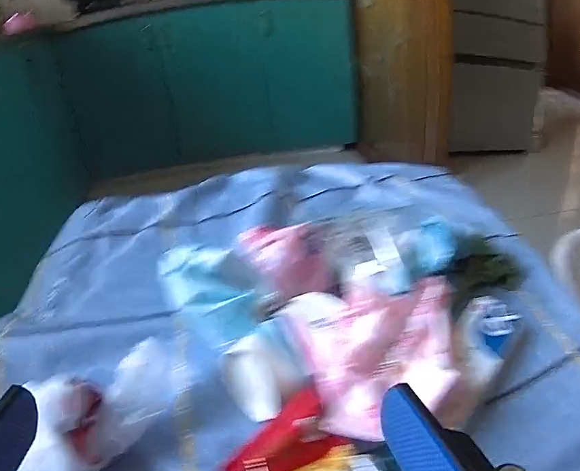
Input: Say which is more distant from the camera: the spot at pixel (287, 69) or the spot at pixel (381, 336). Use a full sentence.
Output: Of the spot at pixel (287, 69) and the spot at pixel (381, 336), the one with the larger depth is the spot at pixel (287, 69).
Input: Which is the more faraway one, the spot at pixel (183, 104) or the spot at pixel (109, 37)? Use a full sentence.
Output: Between the spot at pixel (183, 104) and the spot at pixel (109, 37), the more distant from the lens is the spot at pixel (183, 104).
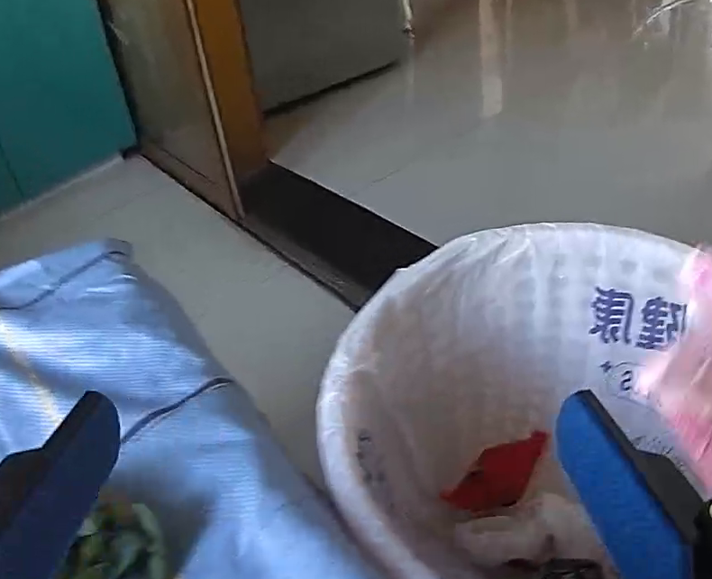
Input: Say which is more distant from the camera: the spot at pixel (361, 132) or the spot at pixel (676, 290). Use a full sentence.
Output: Of the spot at pixel (361, 132) and the spot at pixel (676, 290), the one with the larger depth is the spot at pixel (361, 132).
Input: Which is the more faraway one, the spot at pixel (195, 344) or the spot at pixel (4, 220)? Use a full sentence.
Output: Between the spot at pixel (195, 344) and the spot at pixel (4, 220), the more distant from the lens is the spot at pixel (4, 220).
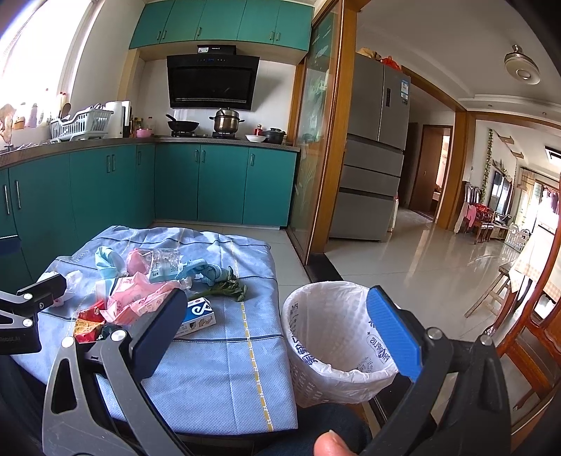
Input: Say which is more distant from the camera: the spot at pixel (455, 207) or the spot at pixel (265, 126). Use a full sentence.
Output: Of the spot at pixel (455, 207) and the spot at pixel (265, 126), the one with the larger depth is the spot at pixel (455, 207).
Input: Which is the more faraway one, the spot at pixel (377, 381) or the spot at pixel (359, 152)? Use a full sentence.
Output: Between the spot at pixel (377, 381) and the spot at pixel (359, 152), the more distant from the lens is the spot at pixel (359, 152).
